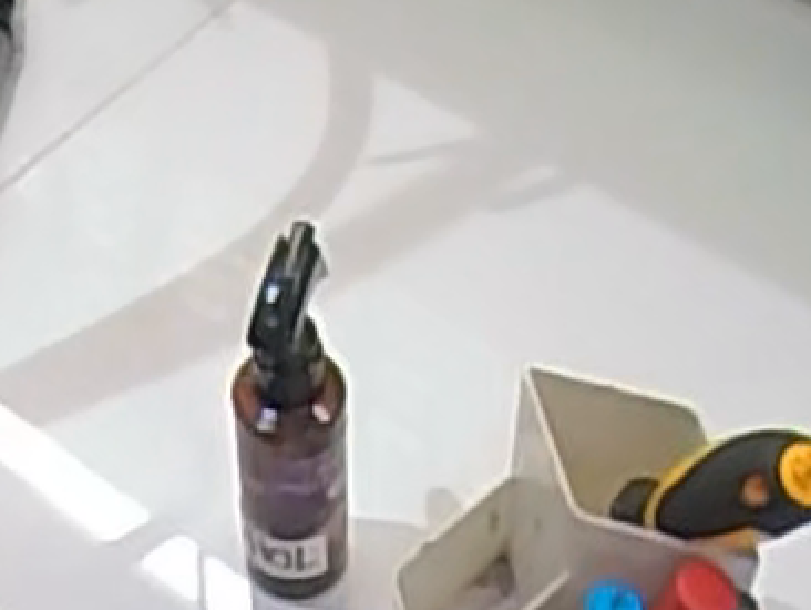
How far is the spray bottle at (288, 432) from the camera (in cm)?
59.8
